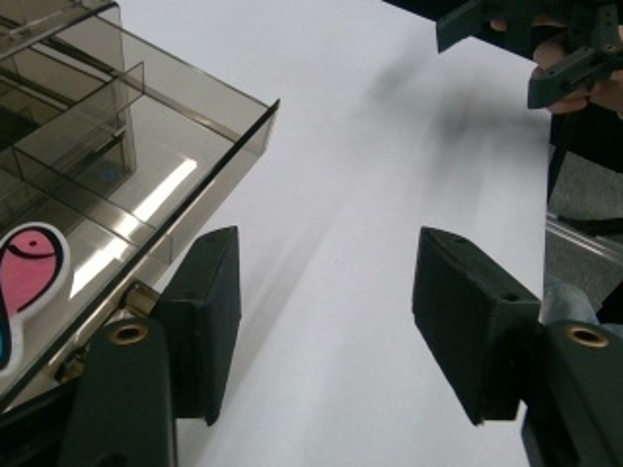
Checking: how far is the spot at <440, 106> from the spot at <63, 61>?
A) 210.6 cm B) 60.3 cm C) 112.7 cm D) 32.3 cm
D
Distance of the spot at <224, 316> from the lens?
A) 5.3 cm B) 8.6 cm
B
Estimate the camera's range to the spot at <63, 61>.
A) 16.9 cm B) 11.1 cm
A
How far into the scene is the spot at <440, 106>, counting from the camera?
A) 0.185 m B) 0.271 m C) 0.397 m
C
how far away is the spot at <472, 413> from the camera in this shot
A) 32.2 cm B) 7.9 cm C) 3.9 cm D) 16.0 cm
B
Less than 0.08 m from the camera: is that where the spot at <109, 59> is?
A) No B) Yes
A
